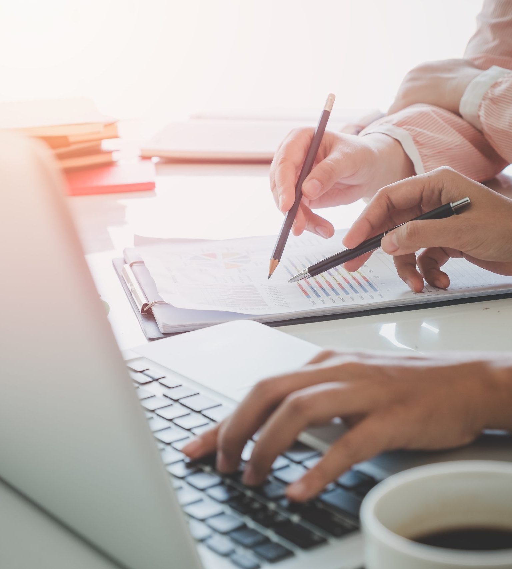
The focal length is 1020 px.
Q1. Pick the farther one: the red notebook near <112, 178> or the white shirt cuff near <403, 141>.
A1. the red notebook

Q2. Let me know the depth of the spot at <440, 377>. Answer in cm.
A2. roughly 62.9 cm

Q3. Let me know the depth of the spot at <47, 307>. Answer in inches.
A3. roughly 21.5 in

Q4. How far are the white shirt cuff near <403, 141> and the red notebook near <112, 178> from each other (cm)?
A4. roughly 37.4 cm

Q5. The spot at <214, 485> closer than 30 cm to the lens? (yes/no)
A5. no

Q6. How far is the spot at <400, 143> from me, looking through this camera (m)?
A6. roughly 1.091 m

